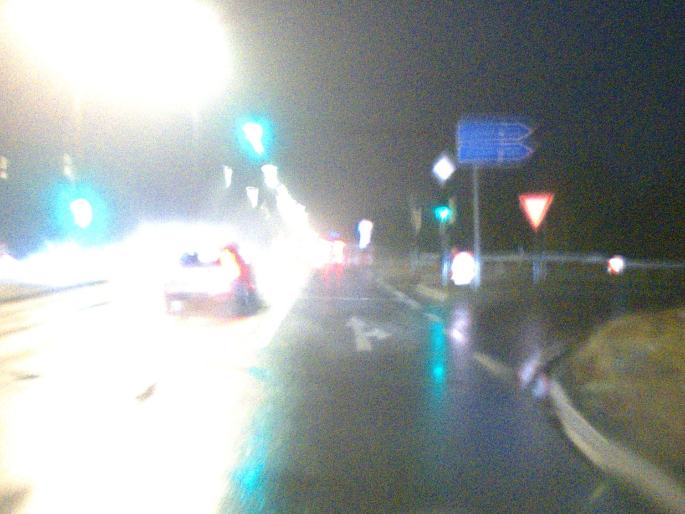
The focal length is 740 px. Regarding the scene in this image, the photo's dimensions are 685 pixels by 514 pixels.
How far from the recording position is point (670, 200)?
2335 inches

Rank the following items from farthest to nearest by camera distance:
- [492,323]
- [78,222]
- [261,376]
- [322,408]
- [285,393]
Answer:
[78,222], [492,323], [261,376], [285,393], [322,408]

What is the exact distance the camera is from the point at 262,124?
26210mm

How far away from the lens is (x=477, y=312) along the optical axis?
23123mm

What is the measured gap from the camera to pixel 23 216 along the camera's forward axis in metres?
75.4

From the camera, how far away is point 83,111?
2616 centimetres

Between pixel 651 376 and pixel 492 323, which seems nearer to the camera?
pixel 651 376

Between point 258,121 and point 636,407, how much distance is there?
2133 centimetres

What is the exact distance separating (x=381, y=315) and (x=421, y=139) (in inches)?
451

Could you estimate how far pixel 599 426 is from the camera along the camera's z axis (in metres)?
5.98

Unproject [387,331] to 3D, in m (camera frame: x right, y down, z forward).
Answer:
(0.76, 1.21, 12.49)

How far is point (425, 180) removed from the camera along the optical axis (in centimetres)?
2682

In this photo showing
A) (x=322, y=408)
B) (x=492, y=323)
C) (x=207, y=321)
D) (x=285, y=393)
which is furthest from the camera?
(x=492, y=323)

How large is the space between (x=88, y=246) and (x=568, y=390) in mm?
22230

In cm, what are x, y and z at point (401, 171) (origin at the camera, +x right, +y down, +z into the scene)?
(217, -300, 2687)

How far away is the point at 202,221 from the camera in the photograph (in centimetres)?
4943

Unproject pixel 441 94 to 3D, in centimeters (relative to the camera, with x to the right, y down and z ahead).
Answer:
(335, -526, 2481)

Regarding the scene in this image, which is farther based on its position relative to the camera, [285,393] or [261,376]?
[261,376]

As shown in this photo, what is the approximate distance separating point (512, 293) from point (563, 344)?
461 inches

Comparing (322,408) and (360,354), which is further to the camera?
(360,354)

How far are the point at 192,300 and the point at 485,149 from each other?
42.5 feet

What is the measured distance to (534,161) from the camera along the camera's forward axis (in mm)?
25009

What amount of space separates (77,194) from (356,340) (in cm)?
1767
